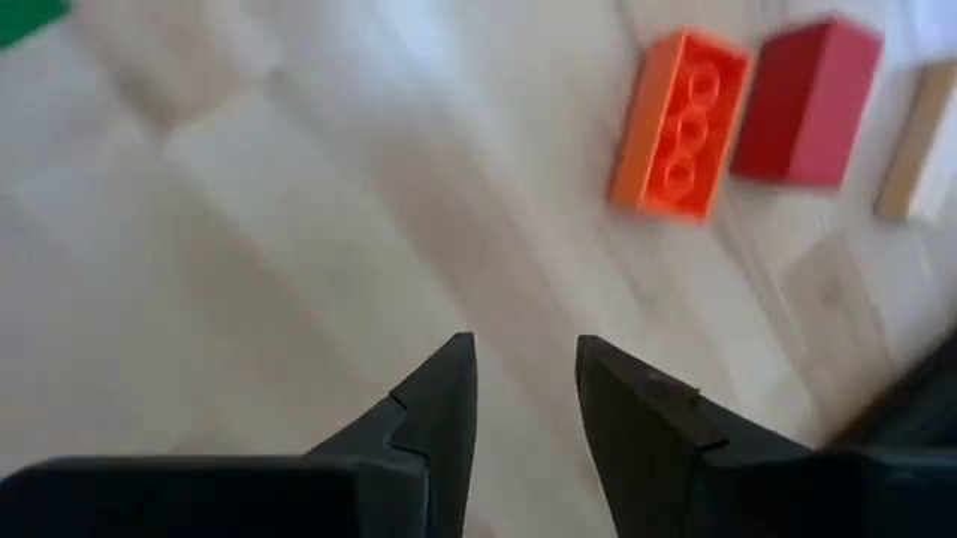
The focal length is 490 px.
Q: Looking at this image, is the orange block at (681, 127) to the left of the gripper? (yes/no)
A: no
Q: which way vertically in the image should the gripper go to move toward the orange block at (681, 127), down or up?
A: up
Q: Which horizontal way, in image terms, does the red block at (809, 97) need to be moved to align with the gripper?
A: left
